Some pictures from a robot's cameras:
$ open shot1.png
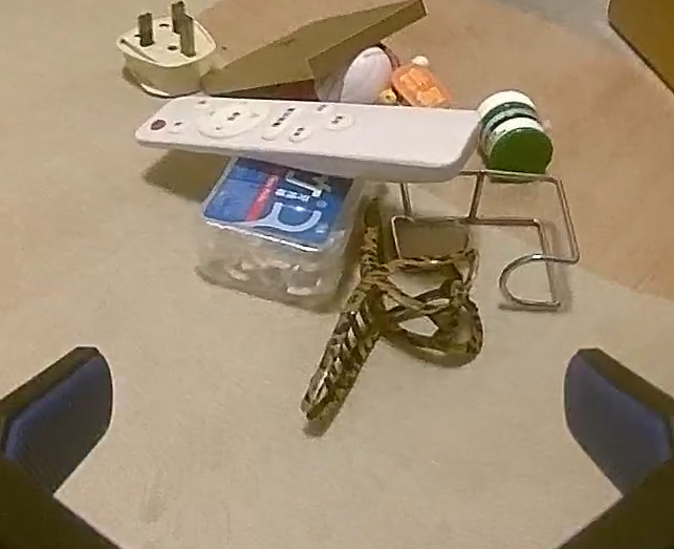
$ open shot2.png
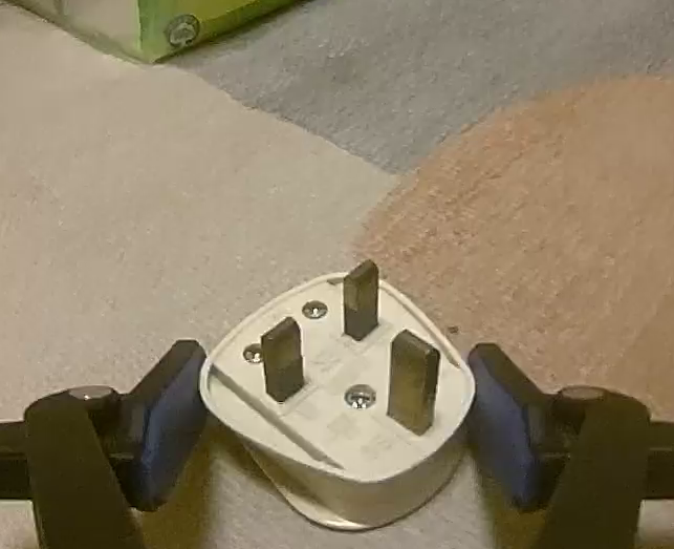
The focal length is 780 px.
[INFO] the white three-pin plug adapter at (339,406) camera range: 13.9 cm.
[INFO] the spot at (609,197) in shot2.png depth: 21.8 cm.
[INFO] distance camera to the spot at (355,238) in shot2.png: 21.0 cm.
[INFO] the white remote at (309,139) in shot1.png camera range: 28.9 cm.
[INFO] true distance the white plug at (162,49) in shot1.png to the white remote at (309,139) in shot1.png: 14.1 cm.
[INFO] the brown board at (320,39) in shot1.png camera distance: 35.6 cm.
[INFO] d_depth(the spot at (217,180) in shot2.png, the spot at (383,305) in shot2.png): 7.9 cm.
